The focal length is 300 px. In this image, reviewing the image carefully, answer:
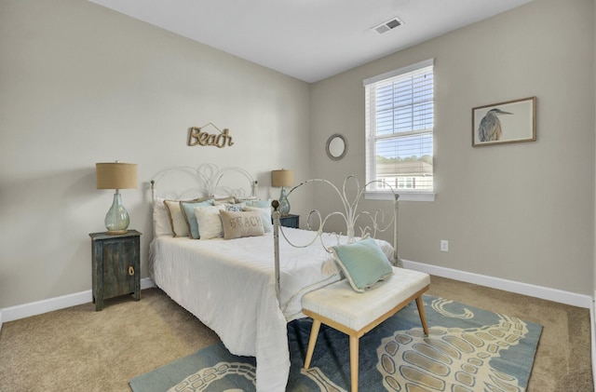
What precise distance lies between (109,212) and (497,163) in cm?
382

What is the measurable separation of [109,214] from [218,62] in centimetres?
220

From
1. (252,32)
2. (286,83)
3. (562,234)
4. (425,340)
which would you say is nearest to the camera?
(425,340)

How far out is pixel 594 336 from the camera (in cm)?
184

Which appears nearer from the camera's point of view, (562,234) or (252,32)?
(562,234)

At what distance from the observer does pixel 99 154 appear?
2.86 metres

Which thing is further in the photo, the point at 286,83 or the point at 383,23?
the point at 286,83

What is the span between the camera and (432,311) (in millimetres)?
2525

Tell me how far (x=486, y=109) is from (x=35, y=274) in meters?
4.51

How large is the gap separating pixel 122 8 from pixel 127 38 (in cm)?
26

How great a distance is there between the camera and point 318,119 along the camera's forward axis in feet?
15.8

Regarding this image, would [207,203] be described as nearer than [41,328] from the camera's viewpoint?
No

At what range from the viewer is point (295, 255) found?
84.7 inches

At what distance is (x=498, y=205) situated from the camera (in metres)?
3.04

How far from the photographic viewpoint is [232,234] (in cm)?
286

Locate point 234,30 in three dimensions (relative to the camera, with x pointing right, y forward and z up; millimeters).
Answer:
(-698, 3258, 1814)

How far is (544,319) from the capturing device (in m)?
2.37

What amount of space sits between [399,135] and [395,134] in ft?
0.23

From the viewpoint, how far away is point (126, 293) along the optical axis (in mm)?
2789

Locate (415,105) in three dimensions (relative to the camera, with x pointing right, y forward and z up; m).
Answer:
(1.44, 3.65, 1.11)

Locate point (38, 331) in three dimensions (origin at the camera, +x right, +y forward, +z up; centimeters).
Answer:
(-198, 227, -103)

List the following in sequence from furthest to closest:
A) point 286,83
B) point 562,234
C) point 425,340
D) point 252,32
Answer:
point 286,83 > point 252,32 > point 562,234 > point 425,340

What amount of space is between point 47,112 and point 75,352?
2005mm
